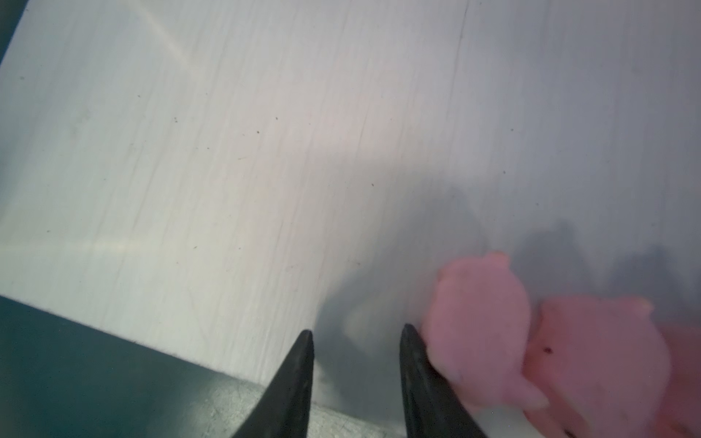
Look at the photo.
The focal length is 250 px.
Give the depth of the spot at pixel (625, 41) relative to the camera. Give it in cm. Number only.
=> 10.6
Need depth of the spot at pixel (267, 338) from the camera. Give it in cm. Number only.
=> 10.0
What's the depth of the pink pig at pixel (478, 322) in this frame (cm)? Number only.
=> 7.3
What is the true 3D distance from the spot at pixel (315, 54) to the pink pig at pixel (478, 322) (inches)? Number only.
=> 4.7
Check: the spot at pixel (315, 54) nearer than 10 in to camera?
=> yes
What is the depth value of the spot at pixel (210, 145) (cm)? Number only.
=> 11.2
